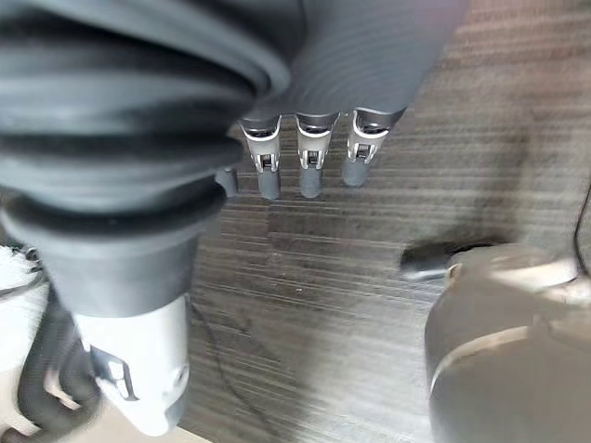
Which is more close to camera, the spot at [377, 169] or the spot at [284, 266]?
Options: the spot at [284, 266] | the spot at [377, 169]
the spot at [377, 169]

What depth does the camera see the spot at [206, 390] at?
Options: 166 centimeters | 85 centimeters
85 centimeters

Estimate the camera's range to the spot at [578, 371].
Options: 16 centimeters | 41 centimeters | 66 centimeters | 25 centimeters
16 centimeters

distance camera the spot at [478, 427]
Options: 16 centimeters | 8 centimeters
16 centimeters

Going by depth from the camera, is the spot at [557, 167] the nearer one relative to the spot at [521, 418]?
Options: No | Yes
No

